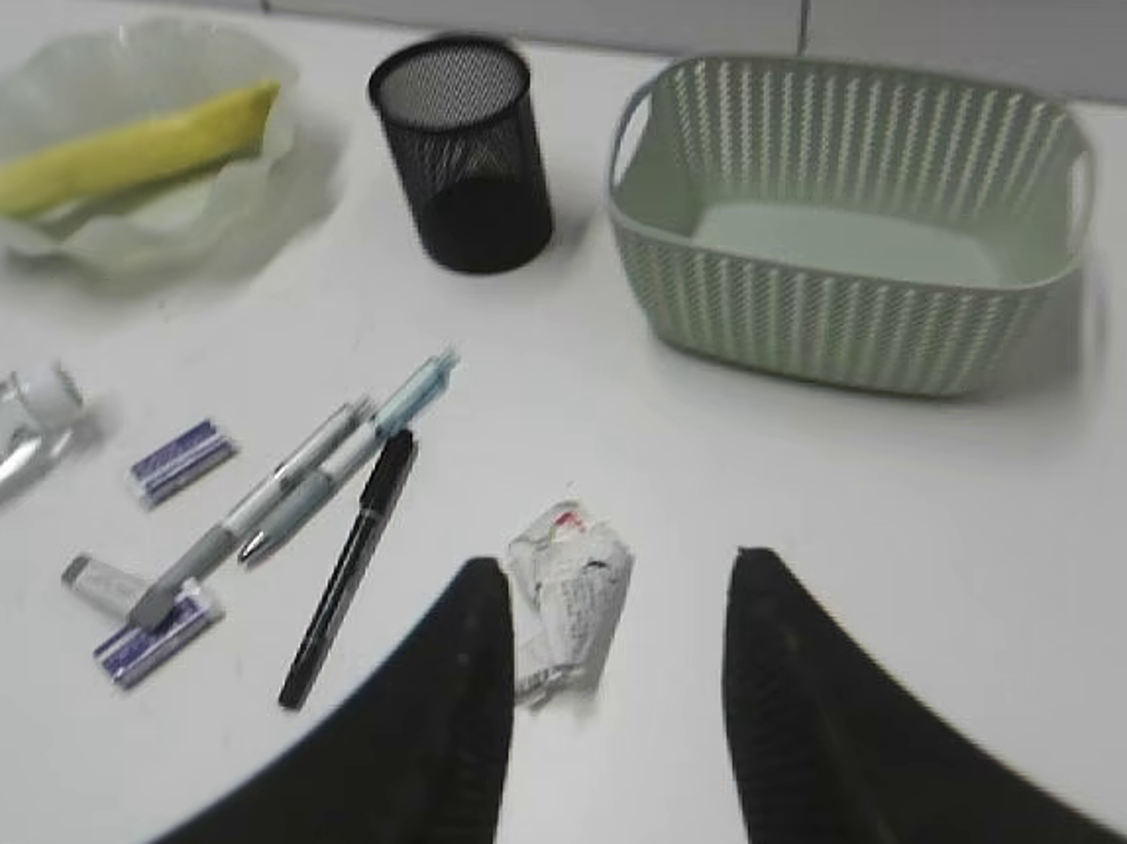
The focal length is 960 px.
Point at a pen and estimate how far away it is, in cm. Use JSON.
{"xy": [383, 485], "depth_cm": 43.7}
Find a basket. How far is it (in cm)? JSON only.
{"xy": [847, 224], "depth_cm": 52.6}
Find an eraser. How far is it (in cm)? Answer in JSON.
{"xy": [183, 460], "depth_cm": 45.0}
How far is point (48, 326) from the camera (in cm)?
52.0
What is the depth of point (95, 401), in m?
0.487
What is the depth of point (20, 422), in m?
0.470
